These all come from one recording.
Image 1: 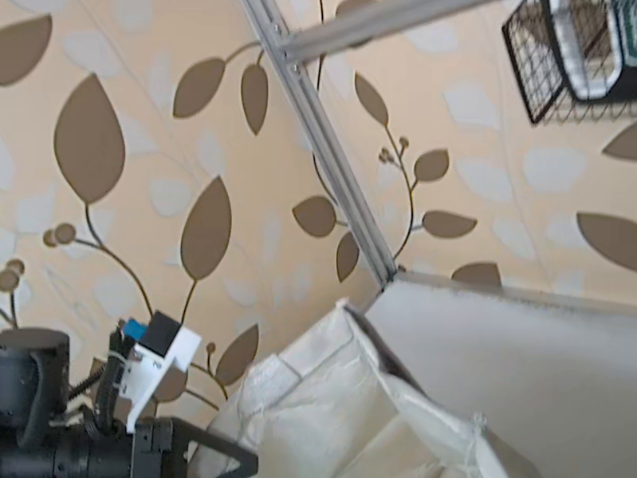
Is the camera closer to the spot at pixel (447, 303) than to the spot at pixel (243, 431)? no
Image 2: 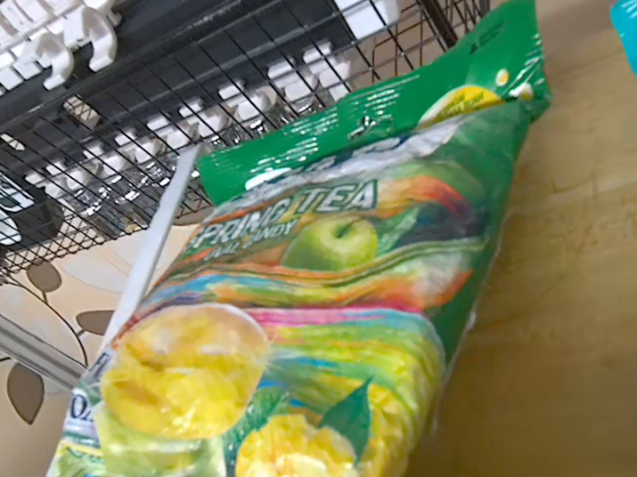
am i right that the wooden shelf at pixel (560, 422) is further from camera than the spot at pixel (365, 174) no
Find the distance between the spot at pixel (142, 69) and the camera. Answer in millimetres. 257 mm
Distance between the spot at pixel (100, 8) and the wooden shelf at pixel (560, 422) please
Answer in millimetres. 219 mm
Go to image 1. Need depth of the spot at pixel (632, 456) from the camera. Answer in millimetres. 555 mm
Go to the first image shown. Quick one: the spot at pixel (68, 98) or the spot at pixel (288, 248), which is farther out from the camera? the spot at pixel (288, 248)
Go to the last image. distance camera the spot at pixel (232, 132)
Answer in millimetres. 278 mm
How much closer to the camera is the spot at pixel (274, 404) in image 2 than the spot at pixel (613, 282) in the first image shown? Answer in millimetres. 618 mm
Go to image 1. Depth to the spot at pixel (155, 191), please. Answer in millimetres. 775 mm
